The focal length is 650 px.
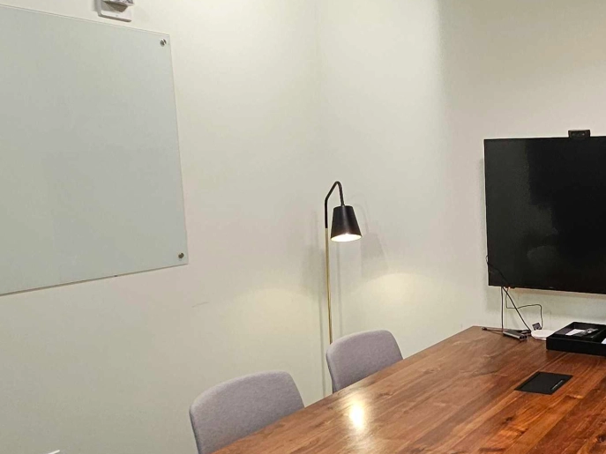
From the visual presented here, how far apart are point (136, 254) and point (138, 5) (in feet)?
3.27

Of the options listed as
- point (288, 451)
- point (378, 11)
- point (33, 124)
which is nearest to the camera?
point (288, 451)

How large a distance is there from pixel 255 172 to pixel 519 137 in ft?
4.27

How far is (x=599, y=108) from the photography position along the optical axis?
2632 millimetres

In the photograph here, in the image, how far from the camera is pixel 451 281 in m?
3.21

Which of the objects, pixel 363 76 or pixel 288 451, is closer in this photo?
pixel 288 451

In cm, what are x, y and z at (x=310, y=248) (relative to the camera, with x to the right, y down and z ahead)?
(10, 13, 364)

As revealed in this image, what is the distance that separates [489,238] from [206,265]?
130cm

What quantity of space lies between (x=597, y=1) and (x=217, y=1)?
169 cm

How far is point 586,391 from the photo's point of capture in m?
2.01

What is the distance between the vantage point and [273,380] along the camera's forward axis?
2.31 metres

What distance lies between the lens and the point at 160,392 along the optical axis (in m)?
3.01

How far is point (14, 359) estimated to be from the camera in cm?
260

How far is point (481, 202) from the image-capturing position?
3.06m

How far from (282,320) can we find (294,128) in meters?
1.00

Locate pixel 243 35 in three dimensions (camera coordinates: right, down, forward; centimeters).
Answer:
(-21, -88, 332)

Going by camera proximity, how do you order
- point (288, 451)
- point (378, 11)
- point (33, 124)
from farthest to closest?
point (378, 11), point (33, 124), point (288, 451)

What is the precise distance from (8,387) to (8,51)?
45.2 inches

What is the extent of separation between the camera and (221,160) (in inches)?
128

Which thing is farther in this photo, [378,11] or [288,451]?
[378,11]

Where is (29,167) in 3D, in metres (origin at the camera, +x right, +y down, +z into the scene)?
(-0.88, -0.19, 2.65)

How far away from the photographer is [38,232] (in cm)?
267
